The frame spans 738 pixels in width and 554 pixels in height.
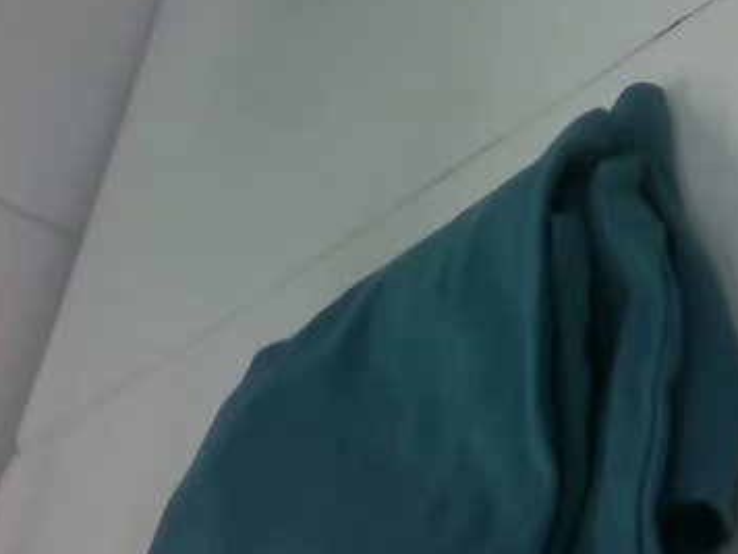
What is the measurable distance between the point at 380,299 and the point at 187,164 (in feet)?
1.652

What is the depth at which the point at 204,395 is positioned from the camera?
2.360 ft

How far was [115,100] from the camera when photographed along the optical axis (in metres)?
1.228

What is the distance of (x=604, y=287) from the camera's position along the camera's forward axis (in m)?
0.382

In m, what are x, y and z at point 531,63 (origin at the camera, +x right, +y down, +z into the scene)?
(0.074, -0.097, 0.565)

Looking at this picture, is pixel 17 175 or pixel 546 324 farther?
pixel 17 175

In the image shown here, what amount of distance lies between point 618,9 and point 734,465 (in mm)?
240

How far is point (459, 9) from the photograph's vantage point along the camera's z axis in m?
0.658

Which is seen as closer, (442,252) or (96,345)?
(442,252)

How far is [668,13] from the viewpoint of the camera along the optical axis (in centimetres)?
48.7

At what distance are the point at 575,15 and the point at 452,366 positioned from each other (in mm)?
205

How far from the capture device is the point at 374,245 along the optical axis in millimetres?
619

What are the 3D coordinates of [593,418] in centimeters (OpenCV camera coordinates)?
(6.5, 4.1, 36.7)

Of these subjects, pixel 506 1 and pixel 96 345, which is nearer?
pixel 506 1

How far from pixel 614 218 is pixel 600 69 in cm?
13.7

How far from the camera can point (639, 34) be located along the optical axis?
0.499 m

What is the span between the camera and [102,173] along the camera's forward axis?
119.7 centimetres
